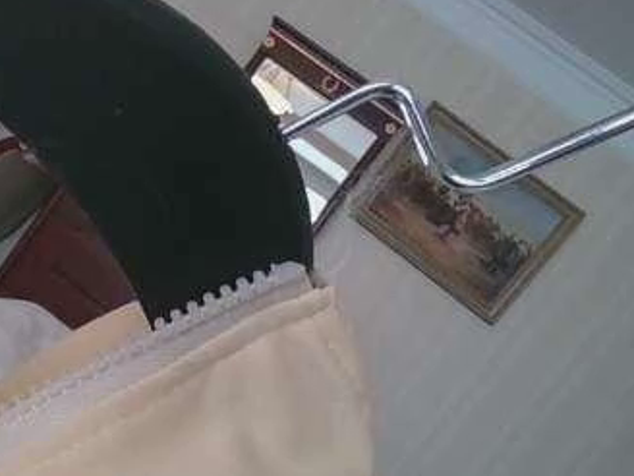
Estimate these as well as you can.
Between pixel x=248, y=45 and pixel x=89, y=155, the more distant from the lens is pixel x=248, y=45.
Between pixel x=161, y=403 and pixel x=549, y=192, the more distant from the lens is pixel x=549, y=192.
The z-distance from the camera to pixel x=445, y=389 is 3.44 meters.
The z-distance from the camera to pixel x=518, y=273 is 3.48 meters.
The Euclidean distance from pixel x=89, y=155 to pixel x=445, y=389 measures 3.40 meters.
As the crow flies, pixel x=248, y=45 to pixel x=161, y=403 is 3.52 meters.
